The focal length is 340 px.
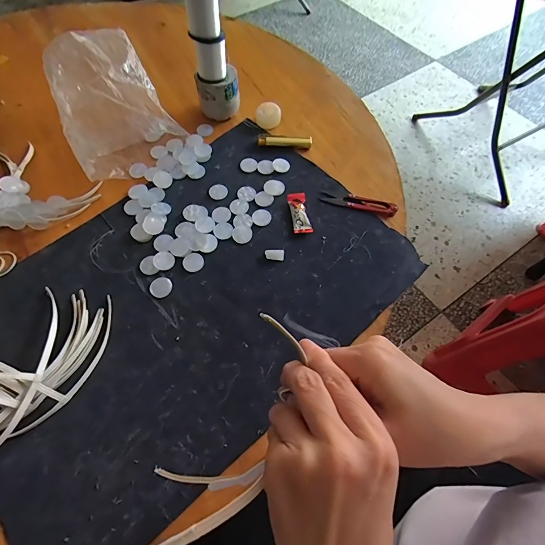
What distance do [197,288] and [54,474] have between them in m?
0.22

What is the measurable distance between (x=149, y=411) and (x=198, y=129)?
0.41 metres

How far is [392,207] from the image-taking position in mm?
459

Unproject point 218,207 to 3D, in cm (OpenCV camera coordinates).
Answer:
(-7.2, -8.7, 45.7)

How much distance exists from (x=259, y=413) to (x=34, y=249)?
0.35 metres

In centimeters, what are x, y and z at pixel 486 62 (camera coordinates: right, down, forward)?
(115.3, -113.1, 183.3)

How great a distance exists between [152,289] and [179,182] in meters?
0.17

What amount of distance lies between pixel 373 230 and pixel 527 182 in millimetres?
1453

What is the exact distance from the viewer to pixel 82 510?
0.988 ft

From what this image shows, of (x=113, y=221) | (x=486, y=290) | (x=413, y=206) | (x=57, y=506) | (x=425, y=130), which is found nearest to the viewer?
(x=57, y=506)

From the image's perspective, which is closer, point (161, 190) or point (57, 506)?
point (57, 506)

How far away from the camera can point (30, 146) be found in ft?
1.68

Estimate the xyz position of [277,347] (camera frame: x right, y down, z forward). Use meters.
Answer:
(0.006, 0.082, 0.370)

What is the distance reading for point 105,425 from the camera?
33.5 centimetres

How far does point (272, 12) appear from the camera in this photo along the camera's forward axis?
1.90 m

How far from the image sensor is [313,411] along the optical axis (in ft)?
0.59

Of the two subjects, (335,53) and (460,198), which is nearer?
(460,198)

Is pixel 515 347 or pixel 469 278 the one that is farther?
pixel 469 278

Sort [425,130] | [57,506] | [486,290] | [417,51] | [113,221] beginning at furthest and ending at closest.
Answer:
[417,51], [425,130], [486,290], [113,221], [57,506]

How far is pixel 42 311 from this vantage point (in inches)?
15.42

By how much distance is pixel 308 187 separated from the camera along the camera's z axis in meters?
0.48

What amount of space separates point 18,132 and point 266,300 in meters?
0.48

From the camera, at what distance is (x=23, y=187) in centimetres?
46.3
